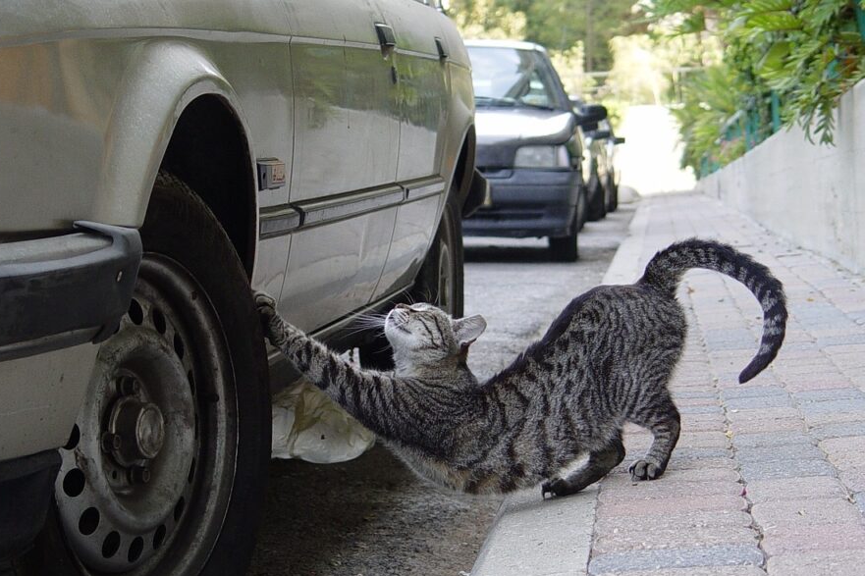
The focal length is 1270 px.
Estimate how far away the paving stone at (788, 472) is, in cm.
393.9
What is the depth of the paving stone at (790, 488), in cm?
369.5
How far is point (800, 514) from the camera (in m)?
3.418
